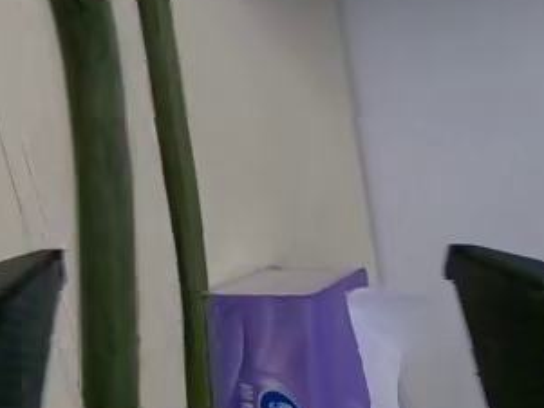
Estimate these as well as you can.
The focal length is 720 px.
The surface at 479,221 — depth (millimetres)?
The surface at 479,221 is at a depth of 588 millimetres.
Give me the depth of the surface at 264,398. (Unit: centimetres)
The surface at 264,398 sits 34.1 centimetres from the camera.
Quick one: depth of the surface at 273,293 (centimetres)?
Relative to the camera, the surface at 273,293 sits at a depth of 34.8 centimetres.
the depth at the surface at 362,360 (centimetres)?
The depth of the surface at 362,360 is 36.2 centimetres.
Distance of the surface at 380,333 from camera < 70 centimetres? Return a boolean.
true
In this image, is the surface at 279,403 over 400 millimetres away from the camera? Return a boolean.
false
